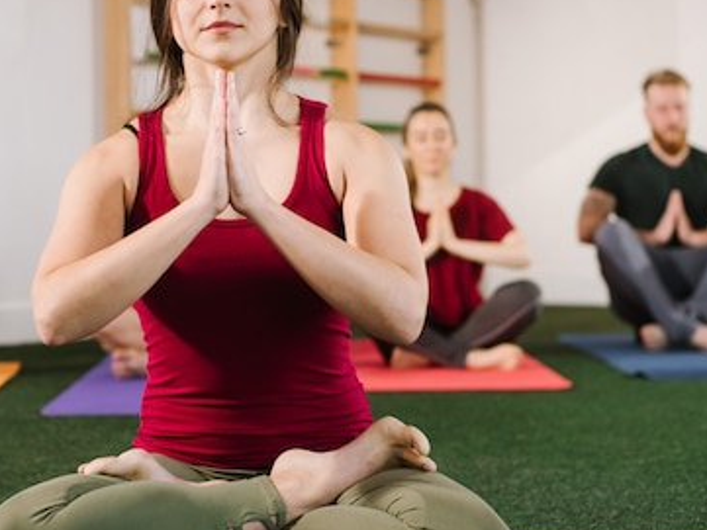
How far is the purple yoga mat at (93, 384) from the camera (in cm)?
309.6
